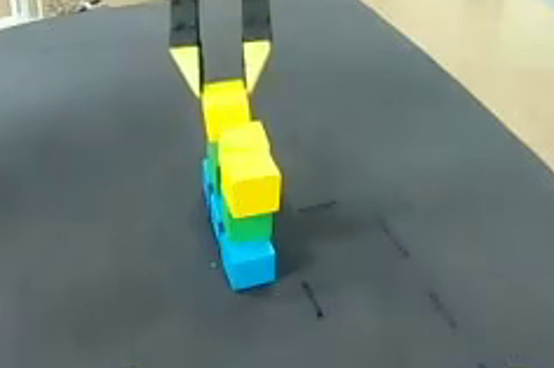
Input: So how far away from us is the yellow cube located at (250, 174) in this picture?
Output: Approx. 29.0 cm.
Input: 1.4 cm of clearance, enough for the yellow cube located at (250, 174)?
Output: No.
